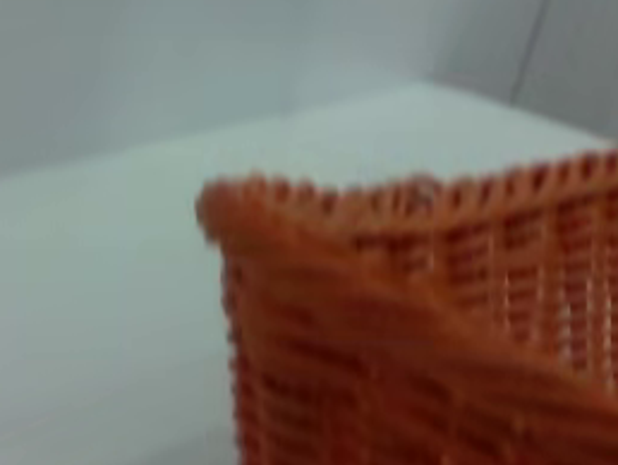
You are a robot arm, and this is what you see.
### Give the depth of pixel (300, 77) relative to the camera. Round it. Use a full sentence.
Pixel (300, 77) has a depth from the camera of 36 inches.

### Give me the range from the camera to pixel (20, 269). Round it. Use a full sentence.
In camera coordinates, pixel (20, 269) has a depth of 25 inches.

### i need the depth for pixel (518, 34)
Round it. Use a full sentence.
The distance between the lens and pixel (518, 34) is 46 inches.

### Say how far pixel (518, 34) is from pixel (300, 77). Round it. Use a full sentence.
From pixel (518, 34) to pixel (300, 77) it is 13 inches.

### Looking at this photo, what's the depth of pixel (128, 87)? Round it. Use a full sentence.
The distance between the lens and pixel (128, 87) is 30 inches.

